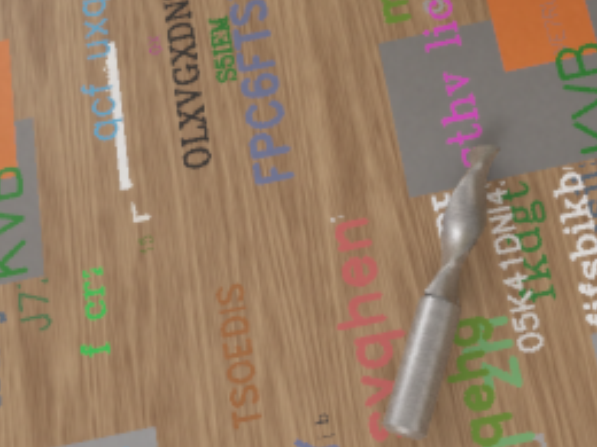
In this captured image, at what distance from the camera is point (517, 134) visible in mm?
279

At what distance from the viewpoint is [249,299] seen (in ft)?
0.916

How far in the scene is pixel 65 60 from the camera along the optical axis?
32.1 centimetres

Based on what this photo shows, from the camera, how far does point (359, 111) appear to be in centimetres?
29.3

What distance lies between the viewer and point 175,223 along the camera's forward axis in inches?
11.51

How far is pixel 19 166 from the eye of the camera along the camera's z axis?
1.018 ft
